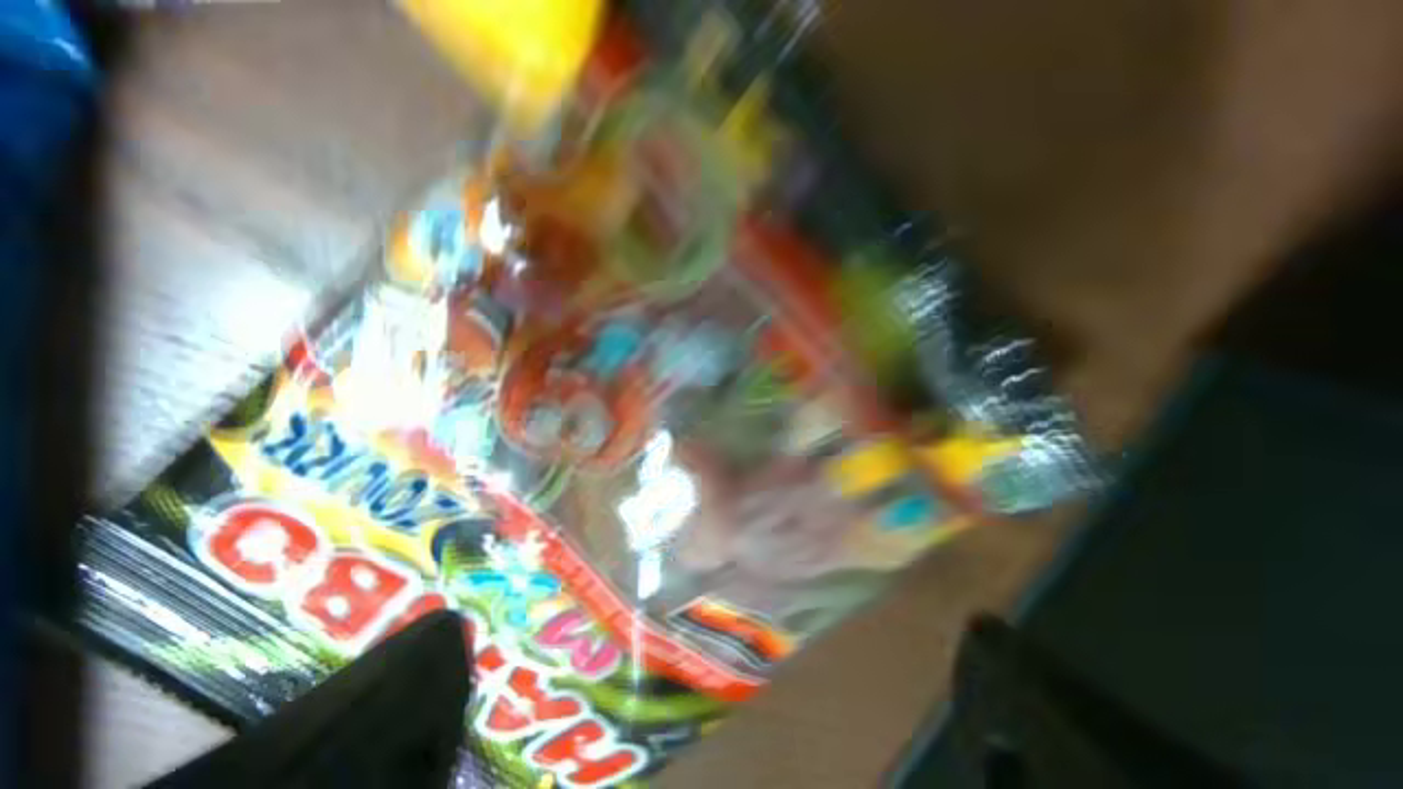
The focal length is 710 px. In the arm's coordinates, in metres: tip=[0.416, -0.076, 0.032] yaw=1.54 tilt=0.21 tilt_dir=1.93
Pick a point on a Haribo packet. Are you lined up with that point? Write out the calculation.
Haribo packet: at (658, 437)
Where the gripper would land: (668, 528)
Offset right in the image ≈ -0.002 m
Offset up in the image ≈ 0.018 m
Image right, in the arm's axes = (cos(yaw), sin(yaw)) = (cos(1.54), sin(1.54)) = (0.031, 1.000)
Image up, in the arm's axes = (-sin(yaw), cos(yaw)) = (-1.000, 0.031)
Move = offset right · image right + offset up · image up = -0.002 · (0.031, 1.000) + 0.018 · (-1.000, 0.031) = (-0.018, -0.001) m
Goal = tip + move = (0.416, -0.076) + (-0.018, -0.001) = (0.398, -0.077) m
Length of the move = √((-0.018)² + (-0.001)²) = 0.018 m
Lined up (within 0.02 m)? 0.018 < 0.02, so yes
